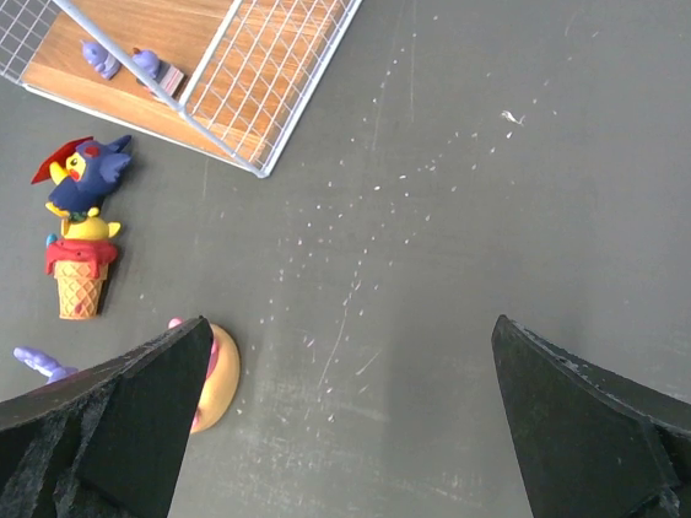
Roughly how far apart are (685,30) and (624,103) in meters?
0.05

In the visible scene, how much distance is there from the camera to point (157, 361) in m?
0.11

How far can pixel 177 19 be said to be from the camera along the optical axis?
1.224 ft

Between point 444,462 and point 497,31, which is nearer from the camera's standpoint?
point 444,462

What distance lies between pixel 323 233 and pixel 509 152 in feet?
0.37

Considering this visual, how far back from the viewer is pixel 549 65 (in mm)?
255

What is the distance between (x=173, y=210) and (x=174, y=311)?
0.236 ft

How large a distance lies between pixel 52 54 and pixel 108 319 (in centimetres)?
25.8

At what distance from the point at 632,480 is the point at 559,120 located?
0.697ft

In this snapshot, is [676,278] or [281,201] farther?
[281,201]

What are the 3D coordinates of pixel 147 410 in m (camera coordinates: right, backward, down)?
(-0.044, -0.108, 0.034)

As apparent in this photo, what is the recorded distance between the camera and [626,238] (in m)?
0.22

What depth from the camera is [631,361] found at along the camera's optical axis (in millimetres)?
202

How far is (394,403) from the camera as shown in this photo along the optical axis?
0.784ft

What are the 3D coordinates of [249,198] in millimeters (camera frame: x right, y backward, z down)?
(-61, -312, -39)

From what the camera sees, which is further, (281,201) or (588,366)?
(281,201)

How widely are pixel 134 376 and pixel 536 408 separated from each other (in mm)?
91

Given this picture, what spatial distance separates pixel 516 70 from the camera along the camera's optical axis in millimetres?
262

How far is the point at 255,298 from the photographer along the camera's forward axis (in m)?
0.29

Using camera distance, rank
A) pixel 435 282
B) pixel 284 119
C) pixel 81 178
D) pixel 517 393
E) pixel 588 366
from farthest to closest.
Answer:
pixel 81 178 > pixel 284 119 > pixel 435 282 > pixel 517 393 > pixel 588 366

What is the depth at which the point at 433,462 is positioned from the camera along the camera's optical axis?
0.735ft

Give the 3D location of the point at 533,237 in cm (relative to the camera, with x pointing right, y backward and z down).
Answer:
(9.3, -23.4, -1.1)

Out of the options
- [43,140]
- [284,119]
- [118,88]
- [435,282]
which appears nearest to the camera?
[435,282]
